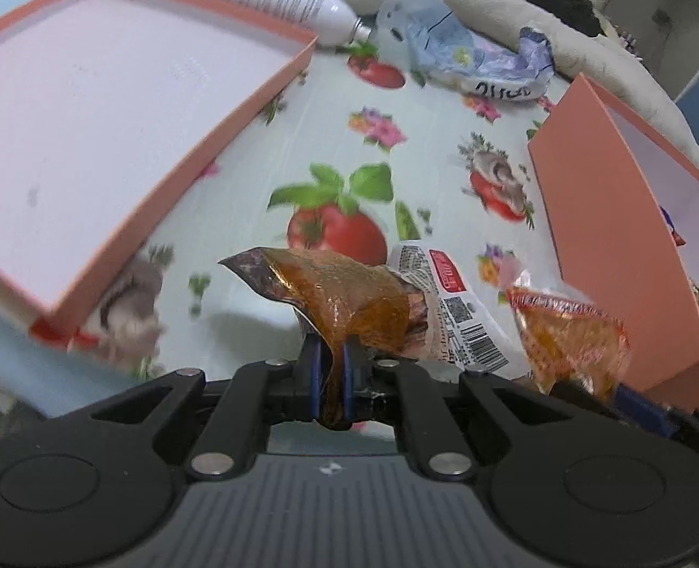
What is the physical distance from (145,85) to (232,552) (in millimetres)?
340

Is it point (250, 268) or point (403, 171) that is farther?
point (403, 171)

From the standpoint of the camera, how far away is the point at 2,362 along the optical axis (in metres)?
0.159

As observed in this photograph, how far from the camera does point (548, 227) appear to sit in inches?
14.08

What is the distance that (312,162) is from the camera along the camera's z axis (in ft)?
0.957

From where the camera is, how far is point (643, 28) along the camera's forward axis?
1.371 m

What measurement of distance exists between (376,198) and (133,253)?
17.4 cm

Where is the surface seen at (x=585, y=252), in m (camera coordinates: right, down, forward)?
(0.201, -0.023, 0.300)

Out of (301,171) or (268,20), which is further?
(268,20)

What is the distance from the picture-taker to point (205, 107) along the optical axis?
0.282 m

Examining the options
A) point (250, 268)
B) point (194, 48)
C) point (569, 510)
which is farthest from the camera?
point (194, 48)

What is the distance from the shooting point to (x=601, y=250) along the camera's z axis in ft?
0.921

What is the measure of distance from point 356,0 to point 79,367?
0.439 meters

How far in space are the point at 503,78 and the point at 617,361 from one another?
0.393 metres

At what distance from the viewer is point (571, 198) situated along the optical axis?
1.078 ft

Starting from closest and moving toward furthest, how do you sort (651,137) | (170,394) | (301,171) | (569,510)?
(569,510)
(170,394)
(301,171)
(651,137)

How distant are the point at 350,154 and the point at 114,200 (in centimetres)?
18.3

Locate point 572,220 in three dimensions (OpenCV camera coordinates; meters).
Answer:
(0.203, -0.054, 0.324)

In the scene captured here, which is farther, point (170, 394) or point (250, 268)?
point (250, 268)

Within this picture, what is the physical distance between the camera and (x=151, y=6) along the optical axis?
337mm

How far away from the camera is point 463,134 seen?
38.7 centimetres

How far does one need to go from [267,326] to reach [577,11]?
926 mm

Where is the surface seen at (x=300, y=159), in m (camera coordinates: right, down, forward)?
(-0.036, -0.092, 0.289)
